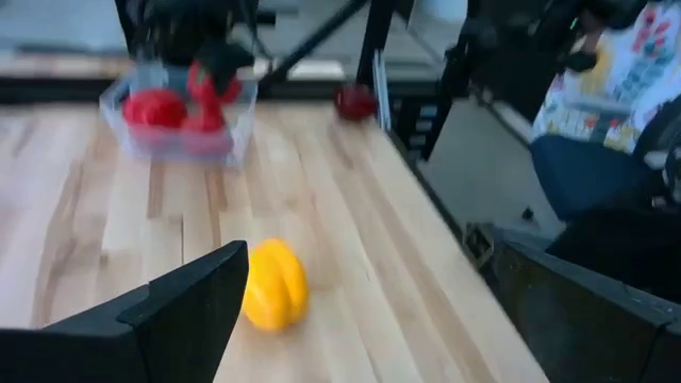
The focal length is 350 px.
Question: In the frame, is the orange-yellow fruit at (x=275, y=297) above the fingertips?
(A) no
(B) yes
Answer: A

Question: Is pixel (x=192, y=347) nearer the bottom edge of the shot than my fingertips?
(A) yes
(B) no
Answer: A

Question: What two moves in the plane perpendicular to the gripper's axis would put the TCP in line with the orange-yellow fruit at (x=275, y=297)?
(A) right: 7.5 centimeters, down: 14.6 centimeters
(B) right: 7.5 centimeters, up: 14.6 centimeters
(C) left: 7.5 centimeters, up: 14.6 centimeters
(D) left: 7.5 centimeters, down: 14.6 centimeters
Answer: D

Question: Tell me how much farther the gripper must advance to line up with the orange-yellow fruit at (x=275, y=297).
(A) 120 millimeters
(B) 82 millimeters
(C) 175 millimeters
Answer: C

